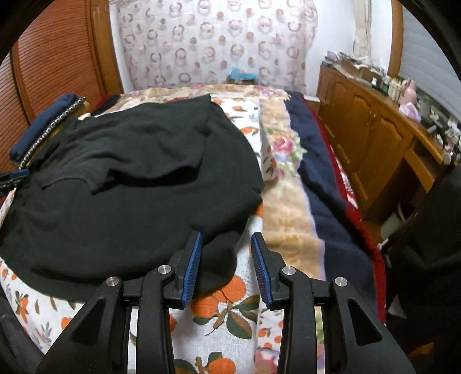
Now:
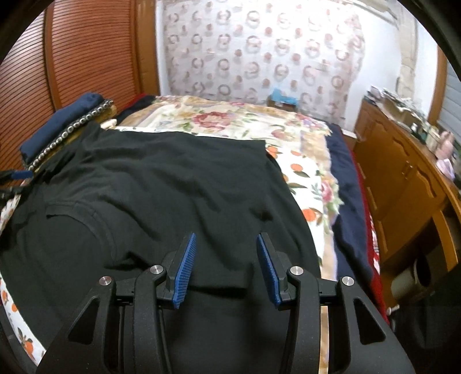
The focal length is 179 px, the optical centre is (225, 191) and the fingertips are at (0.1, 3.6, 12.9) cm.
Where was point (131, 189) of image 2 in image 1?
[110, 143]
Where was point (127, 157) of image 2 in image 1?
[105, 128]
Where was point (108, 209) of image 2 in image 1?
[94, 161]
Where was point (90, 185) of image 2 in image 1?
[77, 155]
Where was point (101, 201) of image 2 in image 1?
[87, 159]
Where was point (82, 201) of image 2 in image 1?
[71, 166]
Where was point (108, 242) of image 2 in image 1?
[95, 179]
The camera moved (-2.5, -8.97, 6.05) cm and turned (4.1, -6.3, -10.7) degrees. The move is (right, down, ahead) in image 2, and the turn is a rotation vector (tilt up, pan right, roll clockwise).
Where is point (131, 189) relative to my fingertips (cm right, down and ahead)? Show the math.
In image 1: (110, 143)
Lens distortion: too large to triangulate
Estimated depth ≈ 20.6 cm
Right of the camera ≈ -11.9 cm
Down from the camera ≈ -0.2 cm
From the fingertips = (right, down, depth) - fingertips = (-11.9, -0.2, 20.6) - (0.1, 3.6, 12.9) = (-12.0, -3.8, 7.7) cm
Is that point where the fingertips would close? no
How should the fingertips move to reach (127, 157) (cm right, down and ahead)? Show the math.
In image 1: (105, 128)
Lens distortion: too large to triangulate
Estimated depth ≈ 26.3 cm
Right of the camera ≈ -16.3 cm
Down from the camera ≈ -5.6 cm
From the fingertips = (right, down, depth) - fingertips = (-16.3, -5.6, 26.3) - (0.1, 3.6, 12.9) = (-16.4, -9.2, 13.4) cm
Is that point where the fingertips would close? no
